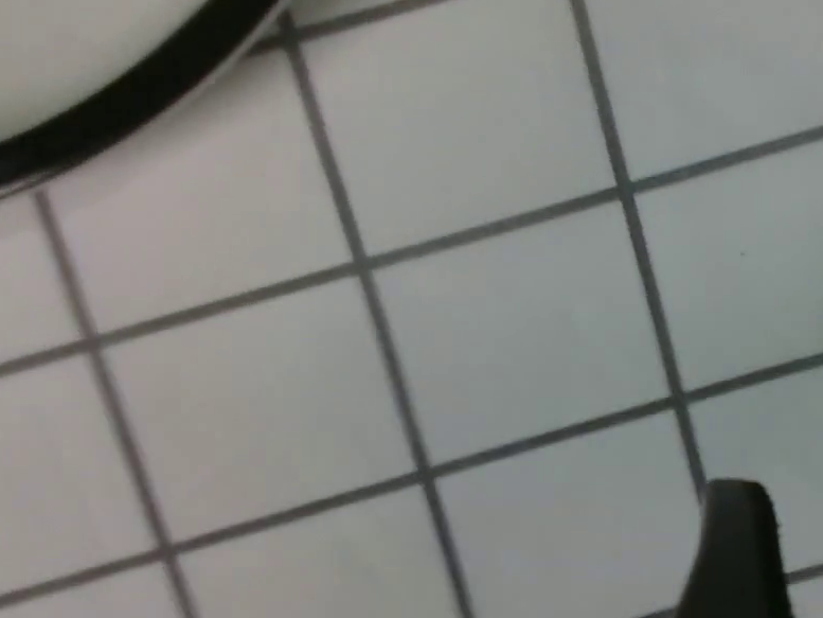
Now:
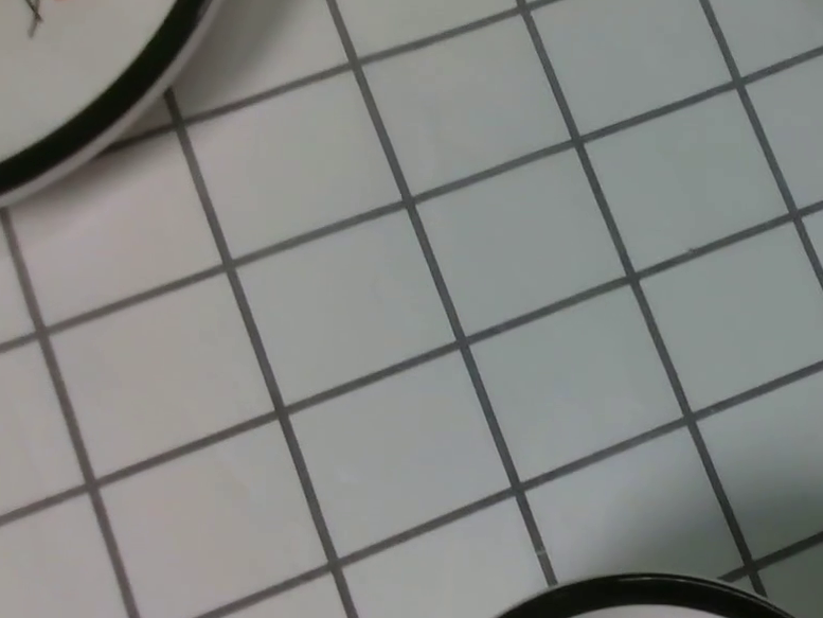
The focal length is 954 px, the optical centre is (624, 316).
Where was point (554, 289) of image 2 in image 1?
[816, 339]
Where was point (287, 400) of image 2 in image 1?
[435, 459]
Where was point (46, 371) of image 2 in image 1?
[104, 394]
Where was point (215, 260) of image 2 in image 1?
[342, 255]
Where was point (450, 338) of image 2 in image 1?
[663, 393]
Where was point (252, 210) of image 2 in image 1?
[396, 184]
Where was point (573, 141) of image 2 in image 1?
out of view
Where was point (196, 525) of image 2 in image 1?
[316, 606]
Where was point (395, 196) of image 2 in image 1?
[606, 178]
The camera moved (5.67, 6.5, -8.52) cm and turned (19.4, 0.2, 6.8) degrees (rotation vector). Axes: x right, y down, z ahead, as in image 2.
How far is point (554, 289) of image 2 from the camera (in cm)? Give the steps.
Same point in image 1: (816, 339)
Lens distortion: small
Without the rotation = (816, 339) rotated by (-19.4, -0.2, -6.8) degrees = (846, 652)
Shift in y = 652 − 289 = 363 px
Pixels from centre = 652 − 316 = 336 px
Depth = (focal length × move down − pixels from centre × move ahead) / shift = (954 × 6.5 − 336 × (-8.52)) / 363 = (6201 − (-2862.72)) / 363 = 9063.72 / 363 = 25.0 cm
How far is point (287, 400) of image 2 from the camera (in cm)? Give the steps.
Same point in image 1: (435, 459)
Lens distortion: small
Without the rotation = (435, 459) rotated by (-19.4, -0.2, -6.8) degrees = (449, 847)
Shift in y = 847 − 400 = 447 px
Pixels from centre = 847 − 316 = 531 px
Depth = (focal length × move down − pixels from centre × move ahead) / shift = (954 × 6.5 − 531 × (-8.52)) / 447 = (6201 − (-4524.12)) / 447 = 10725.12 / 447 = 24.0 cm
